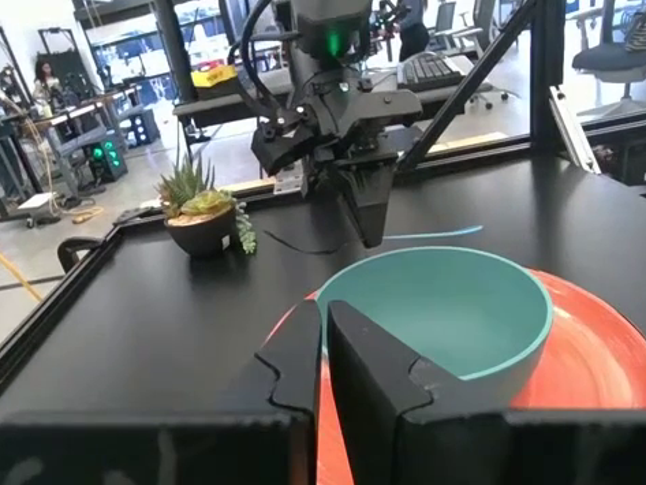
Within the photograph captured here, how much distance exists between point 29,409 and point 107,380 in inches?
2.88

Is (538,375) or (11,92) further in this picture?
(11,92)

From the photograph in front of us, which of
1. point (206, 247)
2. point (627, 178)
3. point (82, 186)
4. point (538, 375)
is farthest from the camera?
point (82, 186)

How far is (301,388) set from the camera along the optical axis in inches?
2.50

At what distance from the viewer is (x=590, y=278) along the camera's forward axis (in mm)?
421

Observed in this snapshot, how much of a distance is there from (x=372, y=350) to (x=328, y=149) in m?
0.334

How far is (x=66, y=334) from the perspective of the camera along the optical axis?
0.492 m

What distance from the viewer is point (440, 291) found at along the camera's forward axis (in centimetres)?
35.2

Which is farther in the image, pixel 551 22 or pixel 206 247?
pixel 551 22

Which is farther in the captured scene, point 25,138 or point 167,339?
point 25,138

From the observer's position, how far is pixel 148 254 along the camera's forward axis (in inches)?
25.82

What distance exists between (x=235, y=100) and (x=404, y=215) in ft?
2.185

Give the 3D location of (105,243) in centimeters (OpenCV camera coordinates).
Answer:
(-35.3, 0.2, 69.0)

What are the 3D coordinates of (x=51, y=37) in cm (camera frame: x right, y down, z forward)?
(-272.6, -206.0, 419.2)

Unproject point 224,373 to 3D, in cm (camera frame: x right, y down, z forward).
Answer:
(-8.8, 11.7, 38.8)

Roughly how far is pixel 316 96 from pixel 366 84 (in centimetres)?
4.8

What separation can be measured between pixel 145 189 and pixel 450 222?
3988 mm

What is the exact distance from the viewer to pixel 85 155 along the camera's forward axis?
14.504 ft

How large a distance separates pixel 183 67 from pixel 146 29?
14.050ft

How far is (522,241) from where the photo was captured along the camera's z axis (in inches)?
19.76

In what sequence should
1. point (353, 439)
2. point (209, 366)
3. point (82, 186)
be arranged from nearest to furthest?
point (353, 439) < point (209, 366) < point (82, 186)

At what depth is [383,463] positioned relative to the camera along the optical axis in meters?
0.068

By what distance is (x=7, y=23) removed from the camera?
3.813 metres
